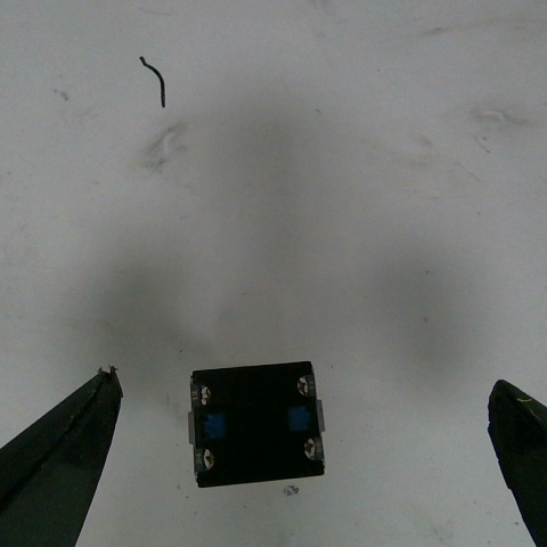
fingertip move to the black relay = 1 cm left; 2 cm down; 1 cm forward
